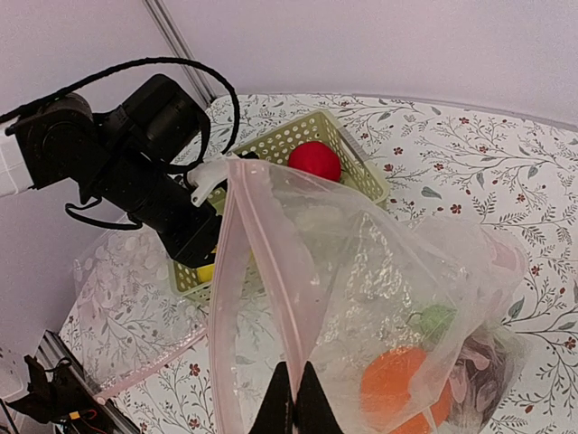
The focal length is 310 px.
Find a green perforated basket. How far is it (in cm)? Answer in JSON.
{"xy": [318, 126], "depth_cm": 48.5}
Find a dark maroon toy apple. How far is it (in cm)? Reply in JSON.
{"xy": [312, 157], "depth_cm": 42.5}
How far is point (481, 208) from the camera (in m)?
0.38
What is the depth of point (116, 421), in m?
0.35
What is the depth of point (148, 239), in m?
0.54
